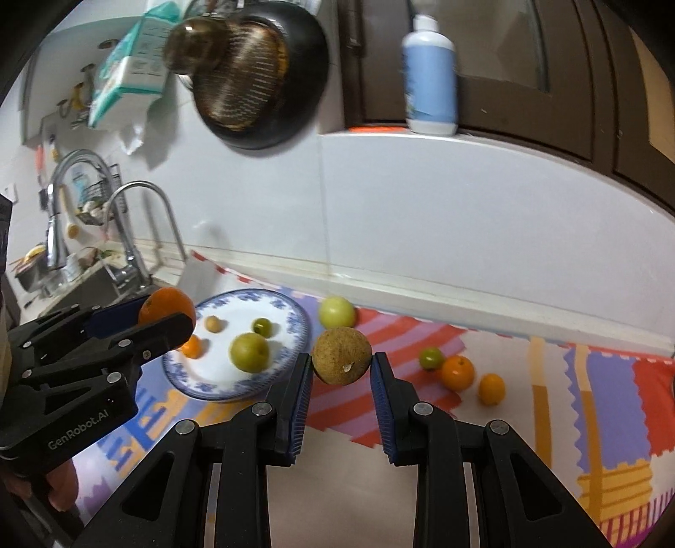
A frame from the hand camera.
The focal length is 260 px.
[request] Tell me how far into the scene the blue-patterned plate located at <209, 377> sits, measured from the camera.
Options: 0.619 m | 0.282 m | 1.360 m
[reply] 0.282 m
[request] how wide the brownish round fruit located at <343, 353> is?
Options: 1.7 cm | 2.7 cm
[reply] 2.7 cm
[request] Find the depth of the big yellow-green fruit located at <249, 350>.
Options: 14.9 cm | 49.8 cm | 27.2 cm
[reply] 27.2 cm
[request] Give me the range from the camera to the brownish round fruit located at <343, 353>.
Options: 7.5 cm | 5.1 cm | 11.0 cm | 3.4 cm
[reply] 11.0 cm
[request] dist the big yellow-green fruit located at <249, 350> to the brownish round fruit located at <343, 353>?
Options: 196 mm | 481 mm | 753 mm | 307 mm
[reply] 196 mm
